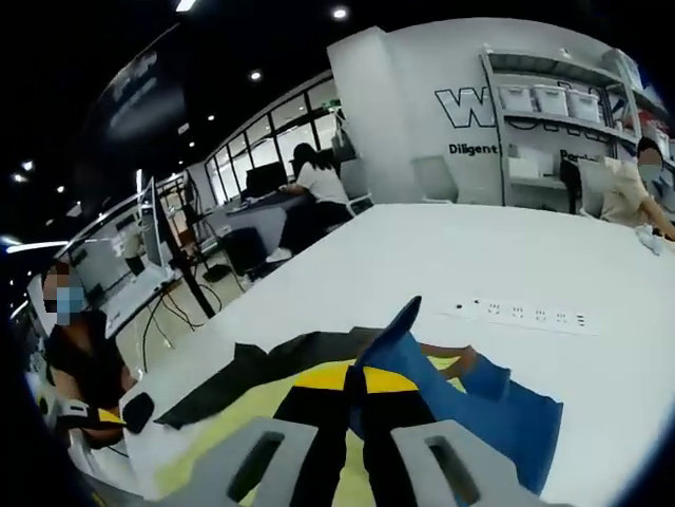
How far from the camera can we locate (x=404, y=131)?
192.4 cm

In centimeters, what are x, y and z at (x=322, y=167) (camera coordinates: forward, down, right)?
(175.7, -82.7, -23.4)

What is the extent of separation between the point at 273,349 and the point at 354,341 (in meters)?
0.130

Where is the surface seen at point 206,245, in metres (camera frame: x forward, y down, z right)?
(3.486, -0.353, -2.648)

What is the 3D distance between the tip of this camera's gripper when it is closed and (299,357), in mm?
209

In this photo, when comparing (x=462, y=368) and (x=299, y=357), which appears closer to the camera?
(x=462, y=368)

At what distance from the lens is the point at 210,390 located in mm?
257

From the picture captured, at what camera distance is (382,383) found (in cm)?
8.8

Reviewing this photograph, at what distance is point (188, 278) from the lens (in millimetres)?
572

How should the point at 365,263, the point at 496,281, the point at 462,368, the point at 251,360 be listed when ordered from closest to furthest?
1. the point at 462,368
2. the point at 251,360
3. the point at 496,281
4. the point at 365,263

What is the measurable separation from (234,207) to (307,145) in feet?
4.804

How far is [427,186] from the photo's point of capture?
5.199 ft

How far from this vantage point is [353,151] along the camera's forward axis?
2154mm

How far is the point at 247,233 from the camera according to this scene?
7.317 ft

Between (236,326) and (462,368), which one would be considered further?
(236,326)

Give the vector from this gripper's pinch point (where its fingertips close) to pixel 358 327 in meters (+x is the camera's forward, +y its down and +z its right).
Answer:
(0.200, 0.040, 0.001)

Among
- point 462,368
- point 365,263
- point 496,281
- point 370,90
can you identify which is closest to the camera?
point 462,368

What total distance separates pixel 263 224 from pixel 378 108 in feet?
5.570

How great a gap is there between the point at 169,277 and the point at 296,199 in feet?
5.094

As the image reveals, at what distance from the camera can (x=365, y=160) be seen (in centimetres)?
192.6

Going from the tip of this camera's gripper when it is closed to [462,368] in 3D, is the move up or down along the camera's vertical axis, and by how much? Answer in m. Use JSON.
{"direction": "down", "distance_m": 0.069}

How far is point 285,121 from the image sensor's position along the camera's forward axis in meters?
3.218

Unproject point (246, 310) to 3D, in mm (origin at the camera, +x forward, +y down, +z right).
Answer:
(452, 101, -231)

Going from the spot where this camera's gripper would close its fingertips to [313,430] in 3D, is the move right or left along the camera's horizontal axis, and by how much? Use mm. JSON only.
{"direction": "left", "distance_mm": 22}

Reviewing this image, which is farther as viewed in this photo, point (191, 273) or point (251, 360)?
point (191, 273)

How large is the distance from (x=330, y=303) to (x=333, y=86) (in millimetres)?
3407

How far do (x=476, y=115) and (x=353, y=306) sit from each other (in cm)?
234.2
